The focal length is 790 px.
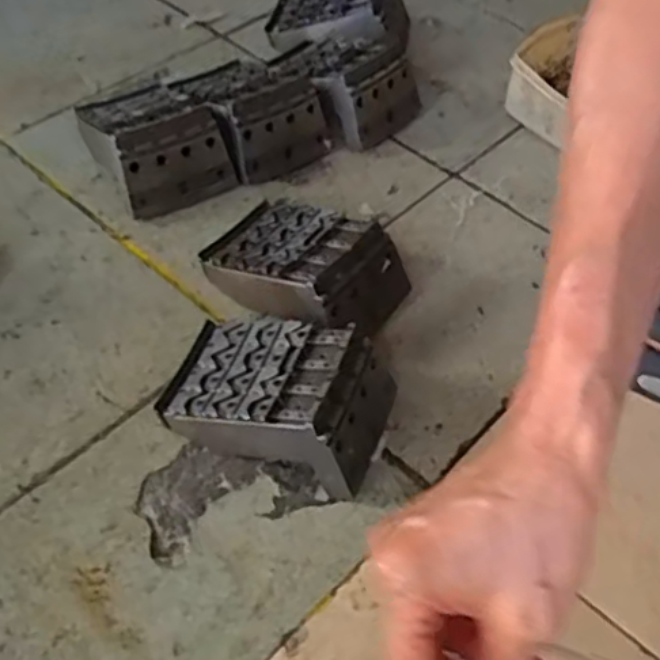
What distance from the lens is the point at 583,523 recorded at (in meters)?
0.29

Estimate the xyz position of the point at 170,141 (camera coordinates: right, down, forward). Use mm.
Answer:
(-123, -146, 619)

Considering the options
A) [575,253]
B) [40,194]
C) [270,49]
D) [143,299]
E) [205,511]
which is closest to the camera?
[575,253]

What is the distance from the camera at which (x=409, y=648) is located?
0.30 m

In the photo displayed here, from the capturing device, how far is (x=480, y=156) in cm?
71.1

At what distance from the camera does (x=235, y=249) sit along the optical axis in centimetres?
58.3

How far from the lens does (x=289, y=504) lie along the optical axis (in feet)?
1.60

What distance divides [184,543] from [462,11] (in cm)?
67.2

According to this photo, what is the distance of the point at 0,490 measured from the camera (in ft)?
1.60

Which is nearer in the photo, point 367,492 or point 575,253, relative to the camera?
point 575,253

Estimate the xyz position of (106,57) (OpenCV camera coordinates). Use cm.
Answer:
(-21.8, -26.6, 78.3)

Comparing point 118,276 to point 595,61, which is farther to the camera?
point 118,276

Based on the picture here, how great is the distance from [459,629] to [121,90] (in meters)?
0.59

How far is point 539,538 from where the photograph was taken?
29.1cm

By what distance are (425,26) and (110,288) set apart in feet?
1.55

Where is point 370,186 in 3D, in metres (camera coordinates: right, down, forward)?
(0.035, -0.124, 0.683)

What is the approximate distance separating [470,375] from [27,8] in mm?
602

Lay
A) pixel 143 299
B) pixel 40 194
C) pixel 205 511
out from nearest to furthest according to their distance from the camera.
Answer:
pixel 205 511
pixel 143 299
pixel 40 194

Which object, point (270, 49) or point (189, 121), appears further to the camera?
point (270, 49)

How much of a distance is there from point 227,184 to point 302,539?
31.5cm

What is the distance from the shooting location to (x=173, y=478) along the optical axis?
0.50m

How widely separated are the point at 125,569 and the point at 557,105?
523 mm

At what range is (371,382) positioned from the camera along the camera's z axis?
504 millimetres
